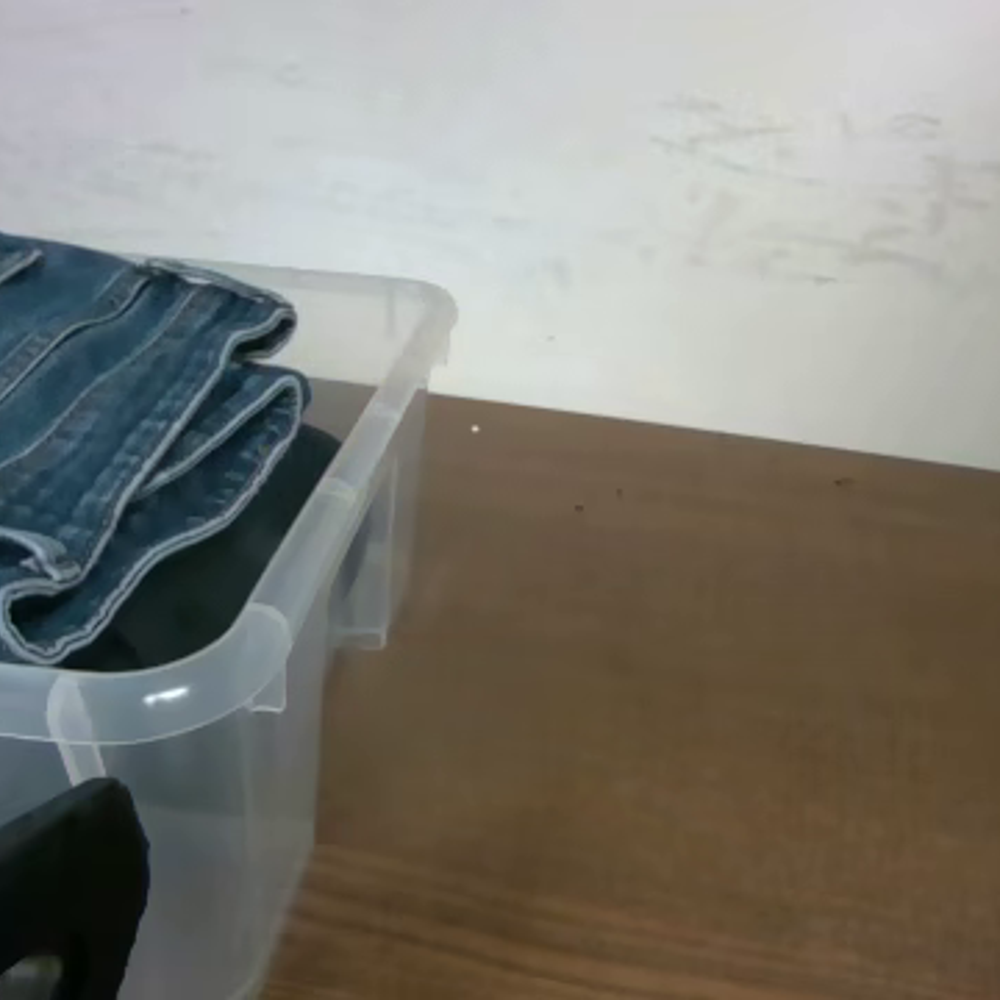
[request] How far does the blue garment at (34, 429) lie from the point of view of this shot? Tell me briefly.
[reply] That's 10.8 in.
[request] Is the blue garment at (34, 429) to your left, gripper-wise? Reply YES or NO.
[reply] YES
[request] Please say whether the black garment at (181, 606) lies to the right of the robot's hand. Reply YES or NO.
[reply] NO
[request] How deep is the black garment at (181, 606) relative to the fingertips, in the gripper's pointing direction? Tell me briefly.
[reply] The black garment at (181, 606): 5.7 in.
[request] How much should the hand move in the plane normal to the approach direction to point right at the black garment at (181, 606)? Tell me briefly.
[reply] Move 4.4 in left and 2.5 in down.
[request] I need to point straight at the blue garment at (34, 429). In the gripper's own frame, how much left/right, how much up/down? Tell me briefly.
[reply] Move the gripper 6.5 in left and 0.9 in down.
